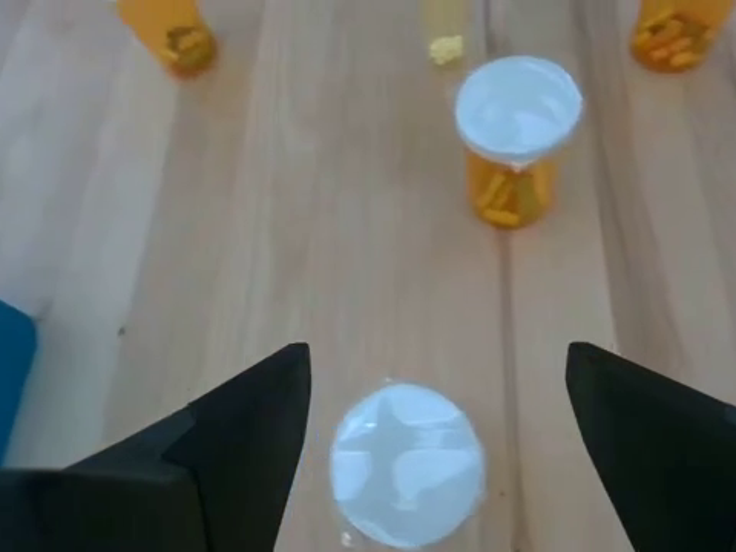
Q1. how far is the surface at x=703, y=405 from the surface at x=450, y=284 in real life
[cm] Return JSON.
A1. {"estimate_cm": 15.8}

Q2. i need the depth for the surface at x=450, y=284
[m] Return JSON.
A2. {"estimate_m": 0.227}

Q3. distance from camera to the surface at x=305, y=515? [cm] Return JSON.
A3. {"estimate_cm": 20.4}

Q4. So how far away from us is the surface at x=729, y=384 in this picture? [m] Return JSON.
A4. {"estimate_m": 0.186}

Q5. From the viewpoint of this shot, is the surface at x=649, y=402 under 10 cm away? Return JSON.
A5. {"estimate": true}

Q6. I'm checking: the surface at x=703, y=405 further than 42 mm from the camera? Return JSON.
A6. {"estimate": true}

